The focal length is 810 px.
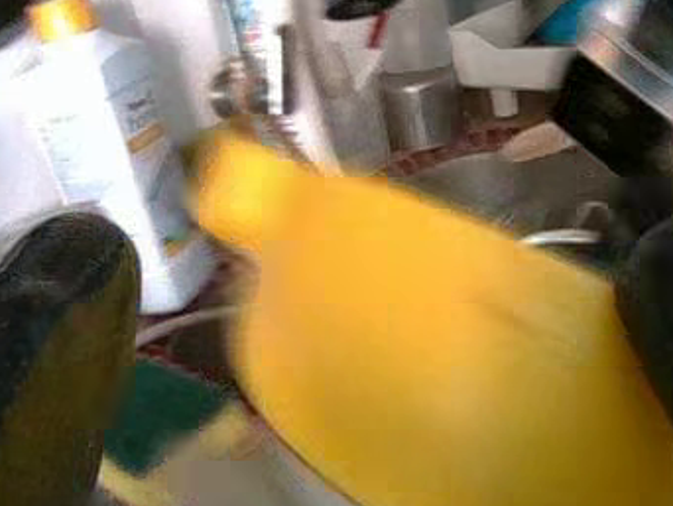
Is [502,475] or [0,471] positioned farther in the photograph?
[502,475]

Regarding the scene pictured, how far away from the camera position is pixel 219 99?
2.185ft

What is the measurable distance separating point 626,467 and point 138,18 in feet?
1.92

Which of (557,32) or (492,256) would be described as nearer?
(492,256)

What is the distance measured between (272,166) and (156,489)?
292 mm

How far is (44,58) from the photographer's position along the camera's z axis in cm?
50.4

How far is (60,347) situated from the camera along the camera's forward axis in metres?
0.07

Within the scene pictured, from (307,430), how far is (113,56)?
440mm

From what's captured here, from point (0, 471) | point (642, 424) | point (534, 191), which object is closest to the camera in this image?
point (0, 471)

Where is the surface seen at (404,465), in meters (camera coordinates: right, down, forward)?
(0.009, 0.029, 0.112)

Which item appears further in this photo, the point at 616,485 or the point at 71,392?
the point at 616,485

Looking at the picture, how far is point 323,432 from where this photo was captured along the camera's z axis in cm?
12.0

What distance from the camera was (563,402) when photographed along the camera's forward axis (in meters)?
0.10

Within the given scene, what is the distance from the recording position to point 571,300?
105 millimetres

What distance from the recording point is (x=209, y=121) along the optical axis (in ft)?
2.21

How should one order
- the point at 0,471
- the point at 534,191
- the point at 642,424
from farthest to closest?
the point at 534,191 > the point at 642,424 > the point at 0,471

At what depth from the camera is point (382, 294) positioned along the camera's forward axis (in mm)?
118

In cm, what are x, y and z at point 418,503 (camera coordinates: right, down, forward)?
(1.1, 3.4, 11.2)

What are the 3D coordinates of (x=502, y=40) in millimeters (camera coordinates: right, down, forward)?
(167, -215, 789)

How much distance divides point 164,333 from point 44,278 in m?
0.48

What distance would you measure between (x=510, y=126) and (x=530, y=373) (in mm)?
687

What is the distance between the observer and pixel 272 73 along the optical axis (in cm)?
63.2

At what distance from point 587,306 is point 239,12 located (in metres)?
0.58
